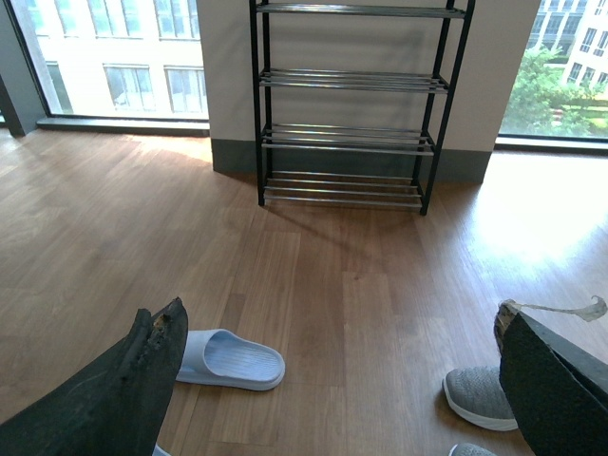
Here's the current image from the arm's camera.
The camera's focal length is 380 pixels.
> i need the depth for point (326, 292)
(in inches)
It's roughly 32.8in from the lens.
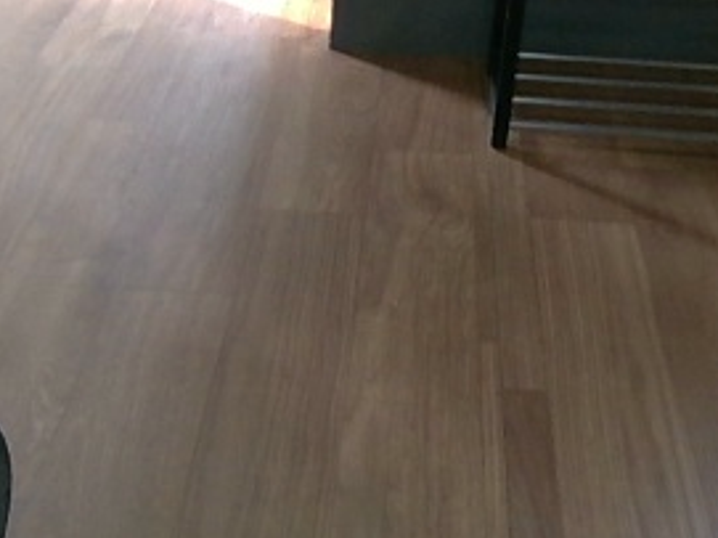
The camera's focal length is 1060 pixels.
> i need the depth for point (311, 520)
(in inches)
It's roughly 28.5in from the lens.
